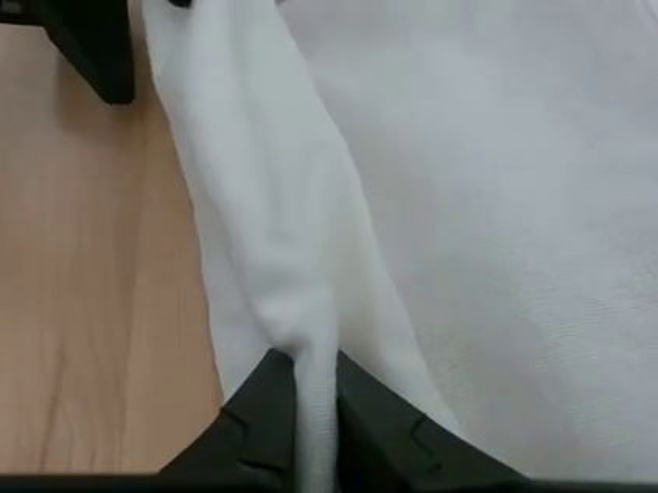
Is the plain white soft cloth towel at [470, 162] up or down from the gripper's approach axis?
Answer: up
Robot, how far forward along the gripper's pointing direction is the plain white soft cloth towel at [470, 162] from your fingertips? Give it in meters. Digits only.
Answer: 0.023
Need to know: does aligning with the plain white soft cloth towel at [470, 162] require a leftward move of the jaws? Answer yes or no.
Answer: No
